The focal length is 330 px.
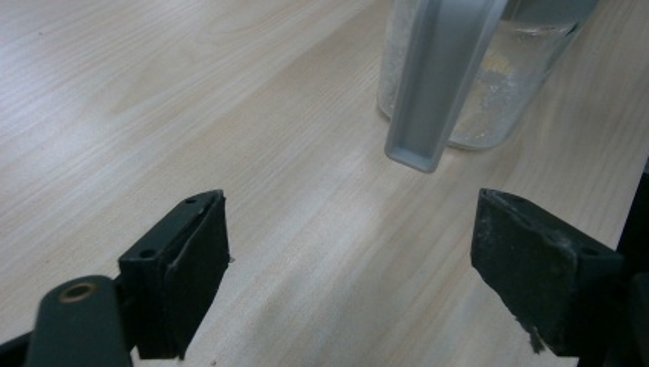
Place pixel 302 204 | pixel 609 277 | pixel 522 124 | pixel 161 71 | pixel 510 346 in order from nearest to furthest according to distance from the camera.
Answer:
pixel 609 277, pixel 510 346, pixel 302 204, pixel 522 124, pixel 161 71

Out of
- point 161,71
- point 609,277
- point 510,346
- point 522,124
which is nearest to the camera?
point 609,277

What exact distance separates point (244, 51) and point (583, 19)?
0.180 m

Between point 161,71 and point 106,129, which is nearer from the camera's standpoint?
point 106,129

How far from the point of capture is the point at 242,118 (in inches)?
7.30

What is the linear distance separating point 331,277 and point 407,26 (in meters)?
0.106

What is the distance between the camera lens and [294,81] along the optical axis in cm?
20.1

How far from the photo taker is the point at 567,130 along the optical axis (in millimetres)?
176

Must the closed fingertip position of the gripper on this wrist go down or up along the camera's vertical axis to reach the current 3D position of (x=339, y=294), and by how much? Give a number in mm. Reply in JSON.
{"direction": "down", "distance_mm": 36}

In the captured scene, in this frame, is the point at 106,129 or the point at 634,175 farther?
the point at 106,129

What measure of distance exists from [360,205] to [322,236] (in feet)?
0.076

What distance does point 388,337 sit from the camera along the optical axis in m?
0.122

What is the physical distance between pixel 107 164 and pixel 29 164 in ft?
0.135

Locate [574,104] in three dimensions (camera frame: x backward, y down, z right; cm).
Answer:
(-18.6, -4.5, 14.1)

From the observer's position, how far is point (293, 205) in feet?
0.505

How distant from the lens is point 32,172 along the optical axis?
168 millimetres

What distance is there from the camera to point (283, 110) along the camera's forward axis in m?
0.188

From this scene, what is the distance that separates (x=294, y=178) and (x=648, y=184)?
0.172 meters

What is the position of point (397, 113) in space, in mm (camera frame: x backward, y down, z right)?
(-122, -26, 27)

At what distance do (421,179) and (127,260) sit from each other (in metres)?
0.130

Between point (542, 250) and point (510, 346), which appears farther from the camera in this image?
point (510, 346)

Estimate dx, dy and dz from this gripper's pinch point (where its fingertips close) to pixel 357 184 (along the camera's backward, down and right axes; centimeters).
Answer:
(-4.6, -0.7, 0.6)

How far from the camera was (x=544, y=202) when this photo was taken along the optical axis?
0.498 feet

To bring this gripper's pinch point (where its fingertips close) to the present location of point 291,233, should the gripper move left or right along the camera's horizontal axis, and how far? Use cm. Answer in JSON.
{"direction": "left", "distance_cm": 2.4}

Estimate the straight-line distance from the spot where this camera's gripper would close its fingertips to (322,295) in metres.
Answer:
0.042

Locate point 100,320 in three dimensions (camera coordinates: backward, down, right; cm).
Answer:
(-5.4, 2.2, -3.7)

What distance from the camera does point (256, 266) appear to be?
0.138 meters
